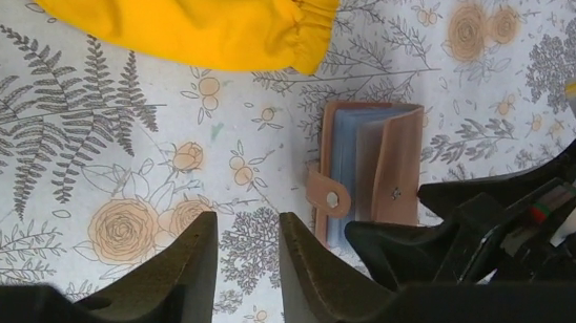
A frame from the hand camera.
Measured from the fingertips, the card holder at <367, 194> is 6 inches away.
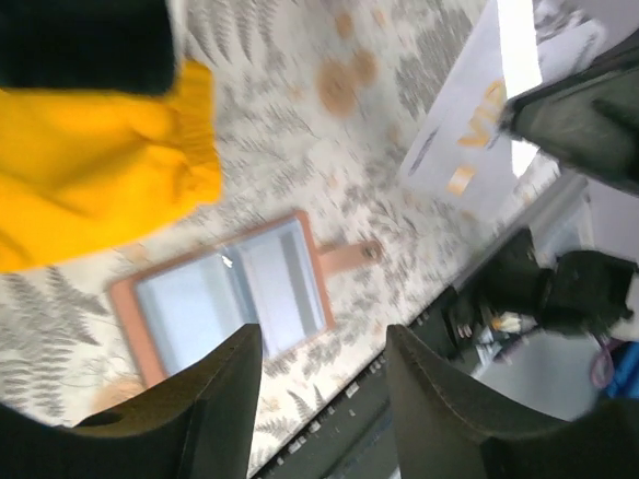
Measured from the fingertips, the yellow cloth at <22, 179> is 7 inches away.
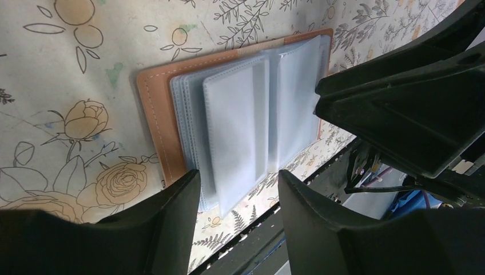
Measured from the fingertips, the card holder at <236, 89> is 2 inches away.
